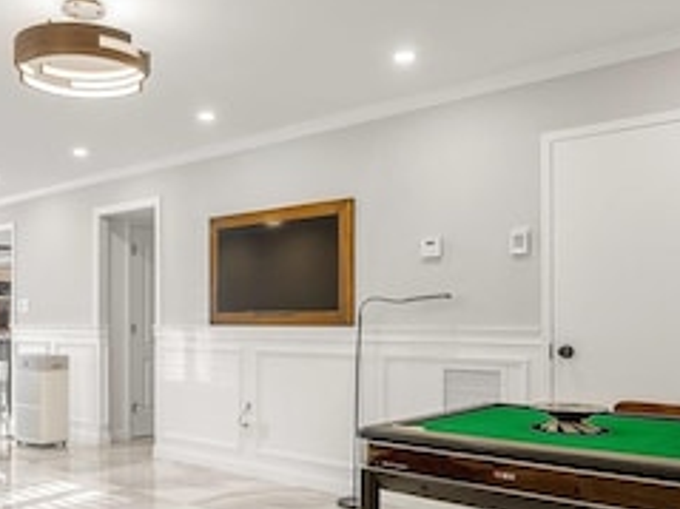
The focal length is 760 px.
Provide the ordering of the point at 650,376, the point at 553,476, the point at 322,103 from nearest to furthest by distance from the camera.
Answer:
the point at 553,476 → the point at 650,376 → the point at 322,103

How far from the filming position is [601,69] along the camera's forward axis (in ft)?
13.5

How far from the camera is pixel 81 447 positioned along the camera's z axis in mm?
6513

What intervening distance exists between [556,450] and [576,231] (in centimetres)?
216

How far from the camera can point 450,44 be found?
394cm

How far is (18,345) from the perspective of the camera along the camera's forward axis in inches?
295

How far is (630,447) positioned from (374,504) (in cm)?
80

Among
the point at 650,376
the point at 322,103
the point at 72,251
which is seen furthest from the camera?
the point at 72,251

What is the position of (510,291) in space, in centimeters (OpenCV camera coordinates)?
(91, 22, 431)

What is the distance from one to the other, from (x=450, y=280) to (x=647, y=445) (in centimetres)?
229

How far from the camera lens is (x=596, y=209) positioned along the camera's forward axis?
4041mm

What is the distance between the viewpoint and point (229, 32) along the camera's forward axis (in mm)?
3666

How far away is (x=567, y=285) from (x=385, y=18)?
165 cm

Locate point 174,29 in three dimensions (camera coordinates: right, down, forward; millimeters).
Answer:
(-798, -1046, 3594)

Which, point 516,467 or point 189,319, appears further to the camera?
point 189,319

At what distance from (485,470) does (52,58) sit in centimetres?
234

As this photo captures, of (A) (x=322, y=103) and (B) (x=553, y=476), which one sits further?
(A) (x=322, y=103)

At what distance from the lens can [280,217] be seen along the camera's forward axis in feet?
17.6

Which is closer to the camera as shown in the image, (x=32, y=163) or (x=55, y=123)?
(x=55, y=123)

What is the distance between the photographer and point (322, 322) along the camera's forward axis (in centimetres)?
509

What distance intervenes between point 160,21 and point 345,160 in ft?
6.18

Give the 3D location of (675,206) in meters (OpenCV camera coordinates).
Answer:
(1.56, -0.21, 3.83)

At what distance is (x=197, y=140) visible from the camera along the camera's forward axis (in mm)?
5700
